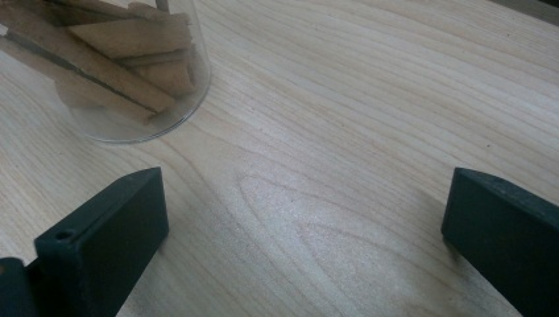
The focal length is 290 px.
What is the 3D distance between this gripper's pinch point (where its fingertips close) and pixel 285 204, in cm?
2.2

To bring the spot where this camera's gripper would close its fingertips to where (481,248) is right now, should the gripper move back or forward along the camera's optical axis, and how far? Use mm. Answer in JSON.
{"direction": "back", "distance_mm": 35}

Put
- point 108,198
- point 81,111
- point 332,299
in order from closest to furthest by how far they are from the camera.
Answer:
1. point 108,198
2. point 332,299
3. point 81,111

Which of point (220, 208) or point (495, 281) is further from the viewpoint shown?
point (220, 208)

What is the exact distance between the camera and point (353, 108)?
0.498 ft

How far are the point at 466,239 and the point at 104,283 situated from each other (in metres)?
0.095

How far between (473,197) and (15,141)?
0.679ft

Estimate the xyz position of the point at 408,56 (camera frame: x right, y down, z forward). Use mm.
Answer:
(76, -60, 169)

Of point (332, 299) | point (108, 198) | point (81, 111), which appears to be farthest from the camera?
point (81, 111)

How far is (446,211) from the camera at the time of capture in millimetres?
91

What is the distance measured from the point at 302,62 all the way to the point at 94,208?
0.136 m

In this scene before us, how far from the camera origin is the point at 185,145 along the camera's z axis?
0.145 meters

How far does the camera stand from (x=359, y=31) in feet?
0.596

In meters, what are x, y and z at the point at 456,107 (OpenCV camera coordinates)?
(0.093, -0.027, 0.150)

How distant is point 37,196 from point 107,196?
0.094m

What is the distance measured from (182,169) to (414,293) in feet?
0.370

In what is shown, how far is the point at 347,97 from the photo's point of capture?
15.6 centimetres

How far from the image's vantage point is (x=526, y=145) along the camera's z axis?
0.450 feet

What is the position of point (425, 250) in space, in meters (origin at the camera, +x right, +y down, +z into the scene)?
(0.059, 0.037, 0.116)

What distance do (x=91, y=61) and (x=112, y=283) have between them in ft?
0.309

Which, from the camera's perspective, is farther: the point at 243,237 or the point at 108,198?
the point at 243,237

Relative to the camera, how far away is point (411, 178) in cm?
13.1

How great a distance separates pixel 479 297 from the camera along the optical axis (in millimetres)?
107

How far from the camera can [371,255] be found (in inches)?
4.56

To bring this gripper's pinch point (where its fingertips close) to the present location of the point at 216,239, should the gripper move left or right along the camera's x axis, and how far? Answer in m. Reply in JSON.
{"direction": "left", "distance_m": 0.035}

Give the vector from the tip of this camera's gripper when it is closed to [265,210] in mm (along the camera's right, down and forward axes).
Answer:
(-15, 16, 14)

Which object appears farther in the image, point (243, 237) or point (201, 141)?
point (201, 141)
